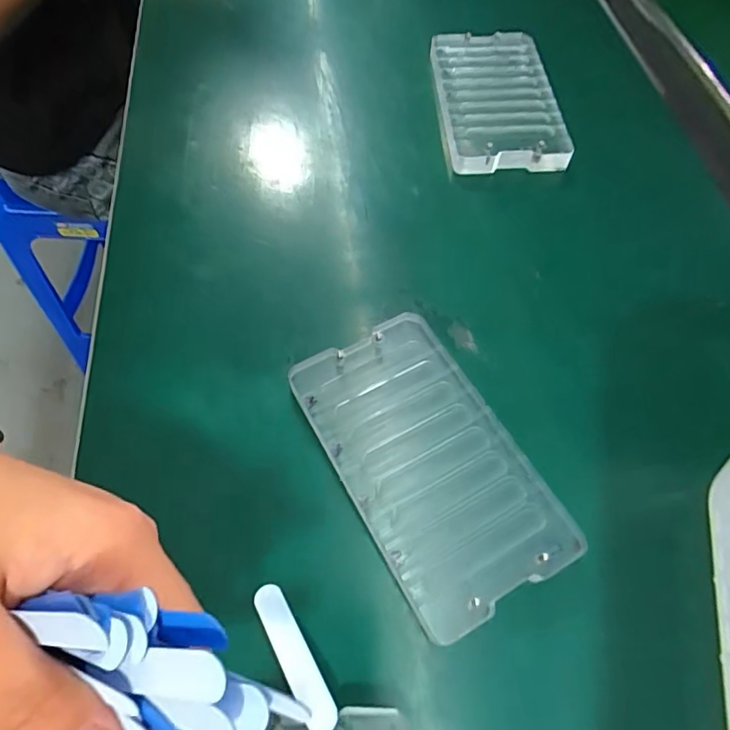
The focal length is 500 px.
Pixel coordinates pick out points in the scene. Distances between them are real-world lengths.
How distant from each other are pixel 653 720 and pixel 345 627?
10.9cm

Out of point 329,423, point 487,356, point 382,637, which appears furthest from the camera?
point 487,356

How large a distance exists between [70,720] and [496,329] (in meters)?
0.210

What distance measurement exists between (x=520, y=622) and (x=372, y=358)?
0.118 metres

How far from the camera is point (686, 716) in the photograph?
0.556ft

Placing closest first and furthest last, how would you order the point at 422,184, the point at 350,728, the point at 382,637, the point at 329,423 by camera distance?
the point at 350,728
the point at 382,637
the point at 329,423
the point at 422,184

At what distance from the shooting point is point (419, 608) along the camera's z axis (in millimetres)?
178

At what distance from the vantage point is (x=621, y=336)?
0.821 ft

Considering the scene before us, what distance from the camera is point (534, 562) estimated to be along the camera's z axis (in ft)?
0.599

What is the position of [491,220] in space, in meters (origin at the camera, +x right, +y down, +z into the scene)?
(0.069, -0.079, 0.277)

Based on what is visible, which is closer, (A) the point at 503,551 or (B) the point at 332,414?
(A) the point at 503,551

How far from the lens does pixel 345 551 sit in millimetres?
194

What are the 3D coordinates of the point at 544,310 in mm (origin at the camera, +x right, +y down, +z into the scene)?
(91, -28, 256)

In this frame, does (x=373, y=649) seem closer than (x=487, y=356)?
Yes

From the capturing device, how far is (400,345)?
229 mm

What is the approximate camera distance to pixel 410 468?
0.657 feet

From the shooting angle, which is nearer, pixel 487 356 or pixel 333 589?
pixel 333 589

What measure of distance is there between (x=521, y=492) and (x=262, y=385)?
120 millimetres

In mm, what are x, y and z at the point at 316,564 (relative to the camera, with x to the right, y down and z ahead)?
(-18, 76, 191)

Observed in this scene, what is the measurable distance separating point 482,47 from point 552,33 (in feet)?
0.552

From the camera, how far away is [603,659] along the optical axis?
0.590 feet

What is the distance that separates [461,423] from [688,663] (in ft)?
0.376

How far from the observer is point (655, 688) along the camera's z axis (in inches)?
6.95
